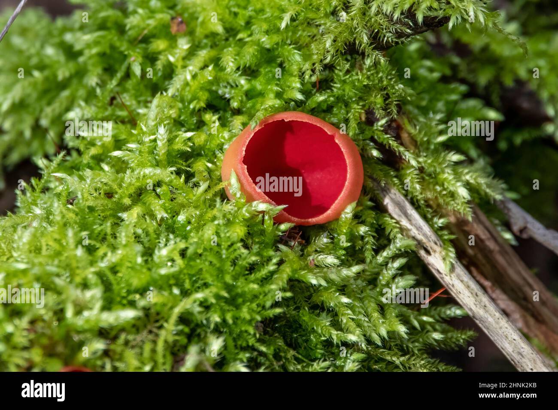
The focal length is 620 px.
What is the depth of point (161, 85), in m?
0.171
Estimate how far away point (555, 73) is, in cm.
19.9
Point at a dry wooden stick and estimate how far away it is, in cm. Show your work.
Position in the image: (461, 285)
Edges: (374, 181), (537, 370)
Size in pixels = sqrt((537 - 374)**2 + (370 - 181)**2) = 250 px
Actual size ~ 6.0 cm
Distance from the camera = focal length * actual size / size in pixels = 620 * 6.0 / 250 = 14.9 cm
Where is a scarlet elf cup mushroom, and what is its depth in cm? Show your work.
Position in the image: (297, 167)
Edges: (228, 148), (362, 185)
Size in pixels = sqrt((362 - 228)**2 + (185 - 148)**2) = 139 px
Actual size ~ 3.5 cm
Distance from the camera = focal length * actual size / size in pixels = 620 * 3.5 / 139 = 15.6 cm
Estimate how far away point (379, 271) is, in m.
0.151
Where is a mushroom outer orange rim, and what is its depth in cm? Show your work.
Position in the image: (258, 194)
Edges: (223, 158), (362, 179)
Size in pixels = sqrt((362 - 223)**2 + (179 - 158)**2) = 141 px
Actual size ~ 3.3 cm
Distance from the camera = focal length * actual size / size in pixels = 620 * 3.3 / 141 = 14.5 cm
